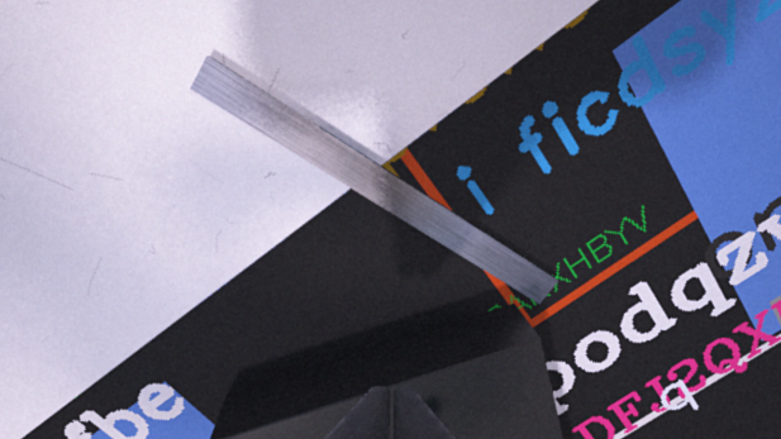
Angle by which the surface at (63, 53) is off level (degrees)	0
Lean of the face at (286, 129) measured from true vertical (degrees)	90
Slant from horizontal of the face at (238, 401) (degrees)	90
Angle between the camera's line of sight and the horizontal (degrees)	72
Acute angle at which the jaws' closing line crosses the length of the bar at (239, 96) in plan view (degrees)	33
